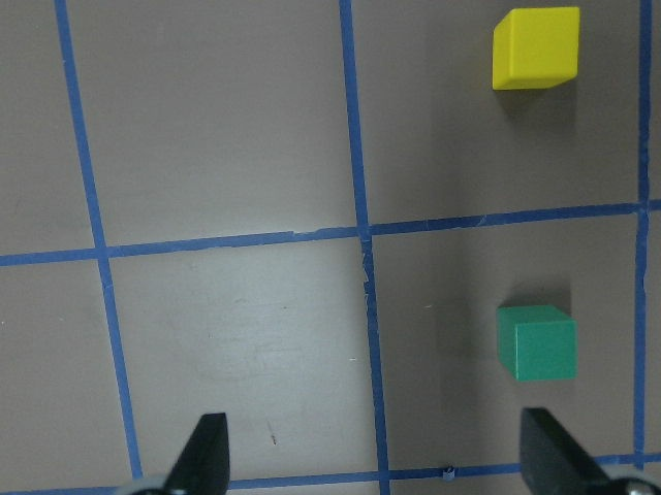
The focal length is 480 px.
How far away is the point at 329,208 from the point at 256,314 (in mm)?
118

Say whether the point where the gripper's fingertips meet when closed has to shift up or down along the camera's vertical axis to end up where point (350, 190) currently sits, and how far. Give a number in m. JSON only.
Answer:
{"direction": "up", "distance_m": 0.109}

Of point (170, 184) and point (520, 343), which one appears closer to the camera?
point (520, 343)

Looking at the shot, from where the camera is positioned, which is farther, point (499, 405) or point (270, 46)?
point (499, 405)

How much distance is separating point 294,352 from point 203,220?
0.480 ft

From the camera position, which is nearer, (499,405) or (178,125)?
(178,125)

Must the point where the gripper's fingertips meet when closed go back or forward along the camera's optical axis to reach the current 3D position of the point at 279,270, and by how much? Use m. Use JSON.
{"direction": "forward", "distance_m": 0.272}

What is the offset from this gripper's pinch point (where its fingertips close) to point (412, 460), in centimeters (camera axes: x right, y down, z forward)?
(6.3, 14.5, 29.8)

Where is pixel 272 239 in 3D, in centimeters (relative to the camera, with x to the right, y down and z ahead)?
(-5.5, -0.9, 42.8)

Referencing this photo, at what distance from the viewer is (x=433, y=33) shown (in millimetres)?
397

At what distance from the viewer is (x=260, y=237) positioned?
1.406 feet

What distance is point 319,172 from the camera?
0.418m

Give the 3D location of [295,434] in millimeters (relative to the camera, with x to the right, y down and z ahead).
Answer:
(-36, 177, 457)

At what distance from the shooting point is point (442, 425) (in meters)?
0.451

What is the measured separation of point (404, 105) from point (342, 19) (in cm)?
8.8

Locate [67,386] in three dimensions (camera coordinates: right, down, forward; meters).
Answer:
(-0.254, 0.131, 0.456)

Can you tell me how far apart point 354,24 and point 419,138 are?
0.357 ft

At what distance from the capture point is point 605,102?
401 millimetres

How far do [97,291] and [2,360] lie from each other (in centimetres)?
12.0

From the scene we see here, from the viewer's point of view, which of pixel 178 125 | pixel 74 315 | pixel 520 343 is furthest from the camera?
pixel 74 315

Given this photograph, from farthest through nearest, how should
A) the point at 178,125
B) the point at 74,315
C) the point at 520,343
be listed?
the point at 74,315
the point at 178,125
the point at 520,343

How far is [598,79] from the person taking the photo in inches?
15.70

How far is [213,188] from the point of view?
16.64 inches

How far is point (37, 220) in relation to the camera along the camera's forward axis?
0.432 metres

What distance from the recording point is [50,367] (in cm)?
45.4

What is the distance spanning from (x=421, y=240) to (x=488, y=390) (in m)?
0.154

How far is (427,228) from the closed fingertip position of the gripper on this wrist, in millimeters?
282
